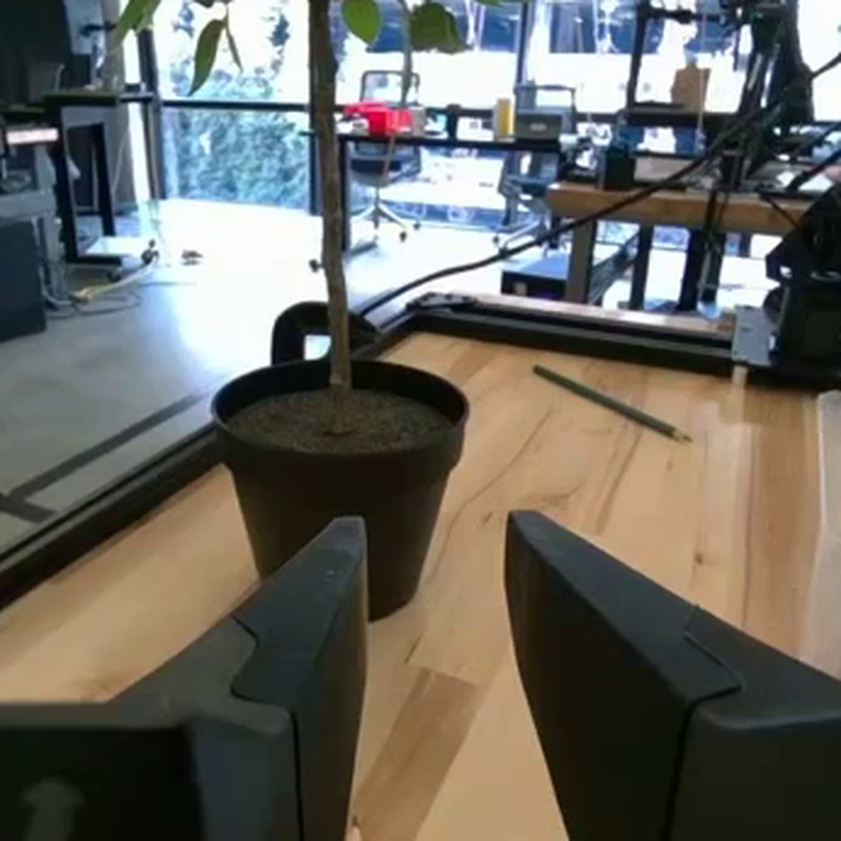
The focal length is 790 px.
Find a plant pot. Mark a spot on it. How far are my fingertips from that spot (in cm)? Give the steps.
Where the fingertips would meet: pixel (433, 550), depth ≈ 11.0 cm
Plant pot: pixel (300, 487), depth ≈ 33.2 cm
Ahead = object depth - fingertip depth = 33.2 - 11.0 = 22.2 cm
Right of the fingertips ≈ -3.5 cm
Down from the fingertips ≈ 1.2 cm
Total distance = √(ahead² + right² + down²) = √(22.2² + (-3.5)² + 1.2²) = 22.5 cm
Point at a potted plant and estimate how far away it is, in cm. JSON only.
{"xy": [339, 426], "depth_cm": 38.1}
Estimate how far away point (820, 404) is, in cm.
64.3
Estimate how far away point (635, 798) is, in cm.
6.7
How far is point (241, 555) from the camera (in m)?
0.430
